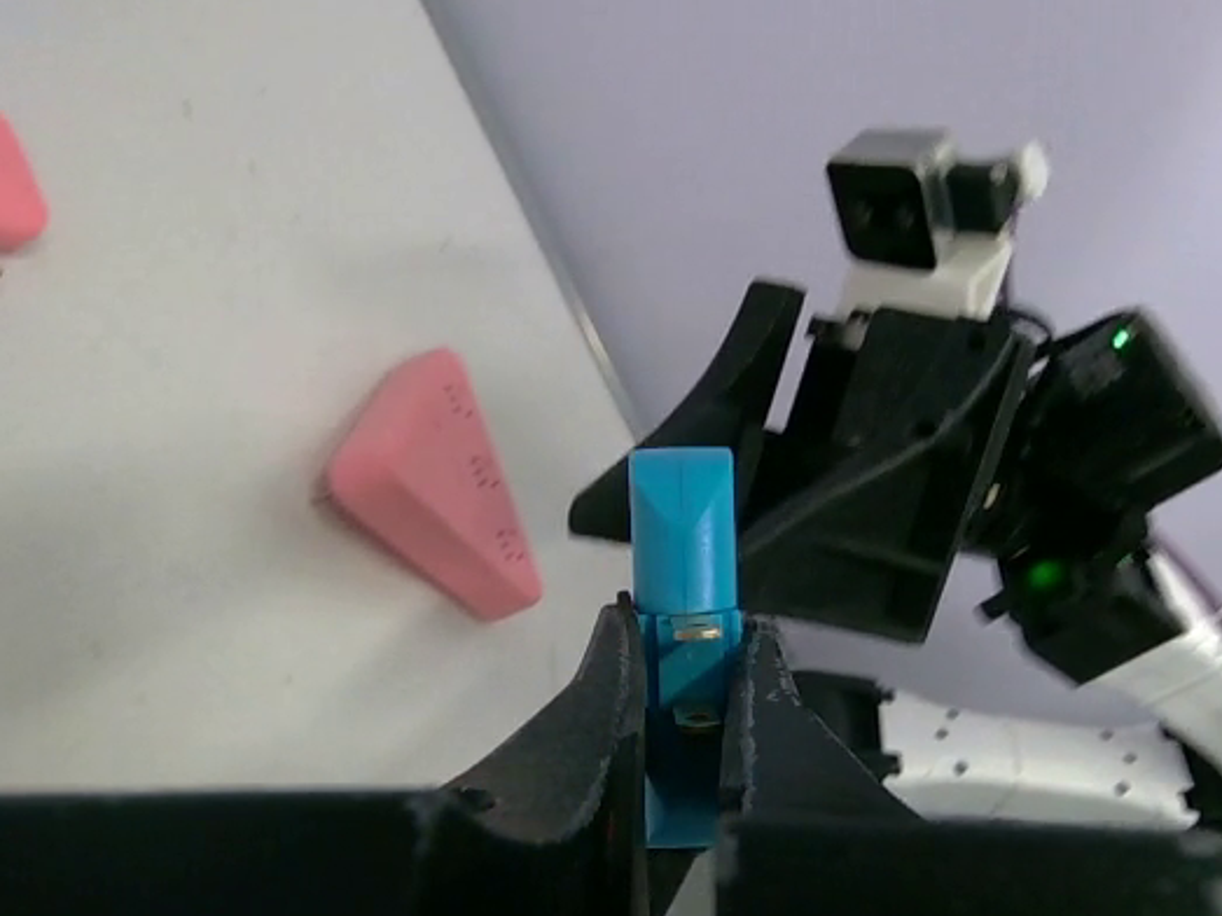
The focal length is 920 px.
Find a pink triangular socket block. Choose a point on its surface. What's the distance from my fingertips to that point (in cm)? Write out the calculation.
Where the fingertips would meet: at (707, 636), depth ~ 14.9 cm
Pink triangular socket block: at (417, 473), depth ~ 42.5 cm
Forward = object depth - fingertip depth = 42.5 - 14.9 = 27.6 cm
Right of the fingertips ~ -14.6 cm
Down from the fingertips ~ -4.3 cm
Distance = sqrt(forward**2 + right**2 + down**2) = sqrt(27.6**2 + (-14.6)**2 + (-4.3)**2) = 31.5 cm
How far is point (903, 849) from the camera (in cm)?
3.4
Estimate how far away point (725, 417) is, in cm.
30.7
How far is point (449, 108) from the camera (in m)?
0.67
